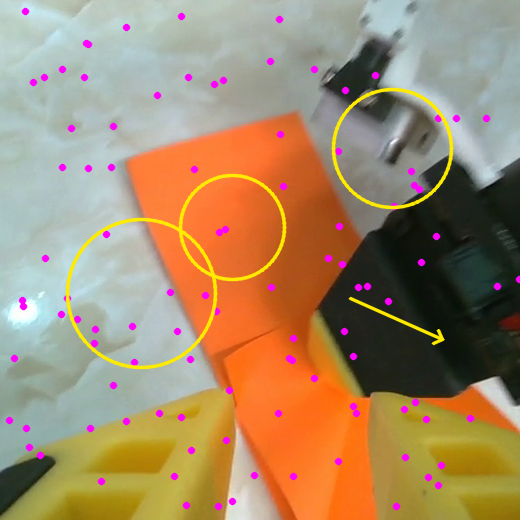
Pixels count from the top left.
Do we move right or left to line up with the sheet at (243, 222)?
left
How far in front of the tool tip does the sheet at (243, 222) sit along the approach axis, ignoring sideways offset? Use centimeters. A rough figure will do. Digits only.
13
